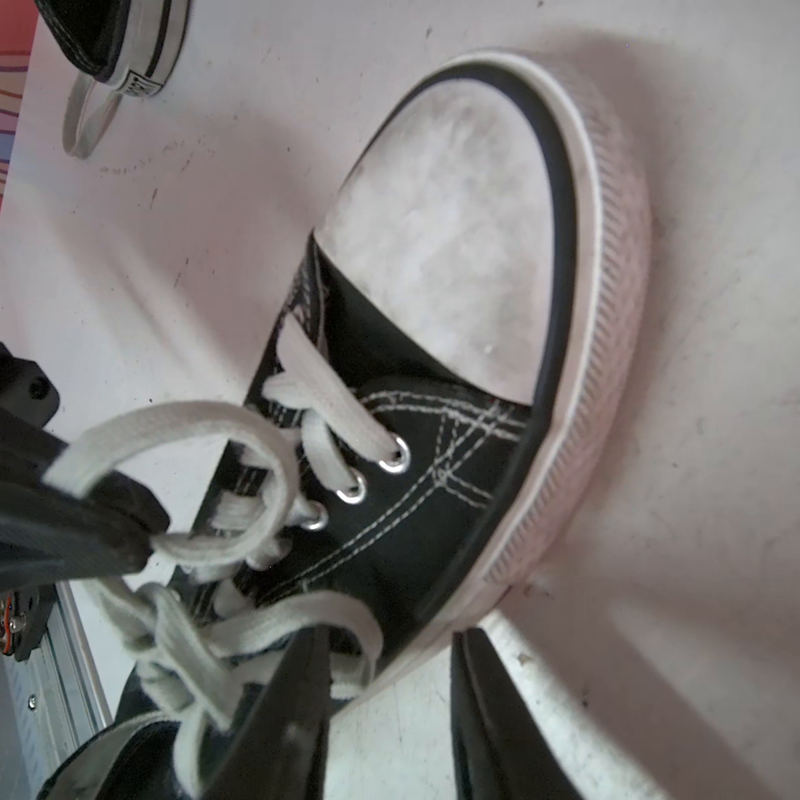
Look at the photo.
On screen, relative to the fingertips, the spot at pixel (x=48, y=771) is lower.
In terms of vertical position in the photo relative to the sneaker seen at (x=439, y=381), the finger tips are further down.
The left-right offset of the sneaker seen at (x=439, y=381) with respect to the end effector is 0.8 centimetres right.
